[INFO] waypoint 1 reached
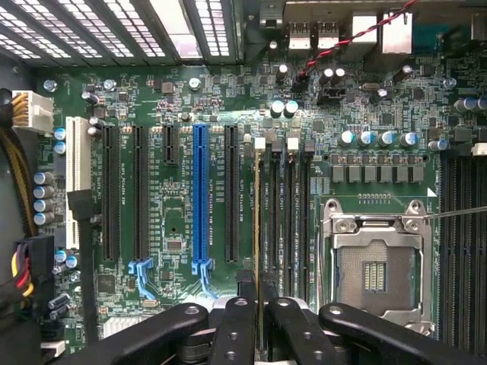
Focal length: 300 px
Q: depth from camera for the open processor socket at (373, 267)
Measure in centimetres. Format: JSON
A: {"estimate_cm": 20.0}
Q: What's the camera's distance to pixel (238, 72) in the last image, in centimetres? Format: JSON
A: {"estimate_cm": 20.5}
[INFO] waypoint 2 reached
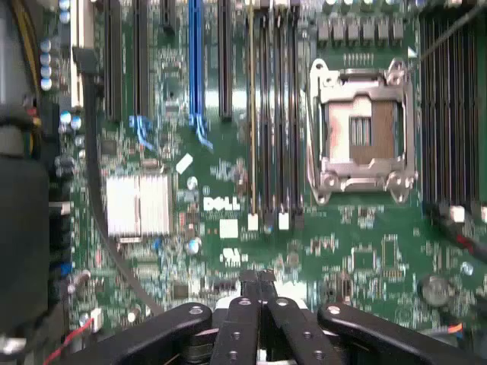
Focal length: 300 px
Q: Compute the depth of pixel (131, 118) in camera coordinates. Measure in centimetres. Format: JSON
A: {"estimate_cm": 21.9}
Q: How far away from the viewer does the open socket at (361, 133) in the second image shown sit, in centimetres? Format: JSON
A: {"estimate_cm": 21.2}
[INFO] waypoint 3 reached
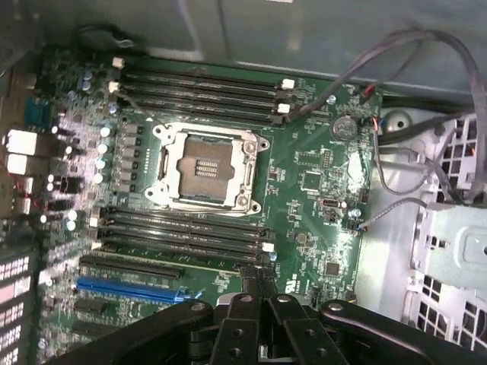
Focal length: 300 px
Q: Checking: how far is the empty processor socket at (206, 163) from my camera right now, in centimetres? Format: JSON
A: {"estimate_cm": 26.5}
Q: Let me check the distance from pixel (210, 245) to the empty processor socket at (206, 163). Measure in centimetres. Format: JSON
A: {"estimate_cm": 7.2}
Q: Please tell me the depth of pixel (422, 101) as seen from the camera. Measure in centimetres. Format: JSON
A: {"estimate_cm": 27.2}
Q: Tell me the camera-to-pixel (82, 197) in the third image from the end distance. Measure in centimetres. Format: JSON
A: {"estimate_cm": 18.7}
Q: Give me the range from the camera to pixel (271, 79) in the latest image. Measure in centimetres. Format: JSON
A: {"estimate_cm": 26.2}
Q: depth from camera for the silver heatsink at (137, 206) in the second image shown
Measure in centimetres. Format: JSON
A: {"estimate_cm": 21.6}
